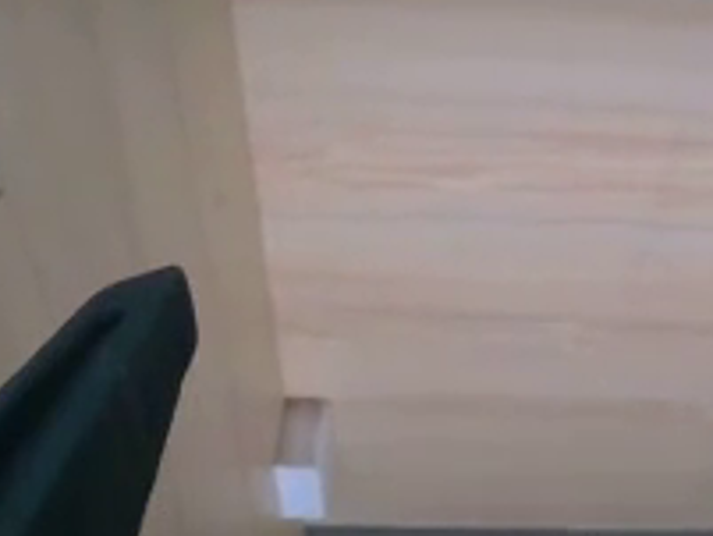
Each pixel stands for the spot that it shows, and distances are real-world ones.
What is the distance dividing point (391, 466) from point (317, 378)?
148 millimetres

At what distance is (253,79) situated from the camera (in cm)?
92.3

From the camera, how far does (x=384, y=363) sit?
3.669 feet

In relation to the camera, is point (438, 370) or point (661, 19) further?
point (438, 370)

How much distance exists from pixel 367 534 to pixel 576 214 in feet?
1.54

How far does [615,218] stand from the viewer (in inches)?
38.54

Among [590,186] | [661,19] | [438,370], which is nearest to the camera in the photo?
[661,19]

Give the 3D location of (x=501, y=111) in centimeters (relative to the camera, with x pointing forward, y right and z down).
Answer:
(92.2, 11.3, -11.8)

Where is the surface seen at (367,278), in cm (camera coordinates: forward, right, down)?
(105.1, 1.3, 1.0)

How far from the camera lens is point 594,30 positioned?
2.839 feet

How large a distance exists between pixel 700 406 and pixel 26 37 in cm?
81.4

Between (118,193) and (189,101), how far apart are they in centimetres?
17.2

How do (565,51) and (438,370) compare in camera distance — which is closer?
(565,51)

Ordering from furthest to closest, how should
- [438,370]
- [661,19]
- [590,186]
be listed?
[438,370] → [590,186] → [661,19]

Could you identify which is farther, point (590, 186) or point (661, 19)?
point (590, 186)

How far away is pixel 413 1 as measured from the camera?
0.87 metres

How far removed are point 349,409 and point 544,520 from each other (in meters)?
0.27

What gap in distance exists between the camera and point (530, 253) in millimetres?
1015

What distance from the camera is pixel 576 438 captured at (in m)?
1.17

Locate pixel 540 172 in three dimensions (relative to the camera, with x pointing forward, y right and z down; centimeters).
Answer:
(95.7, 14.8, -7.6)

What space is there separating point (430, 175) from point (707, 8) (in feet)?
0.82

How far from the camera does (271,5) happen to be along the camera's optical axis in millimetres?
881

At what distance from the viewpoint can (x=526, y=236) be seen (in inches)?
39.49
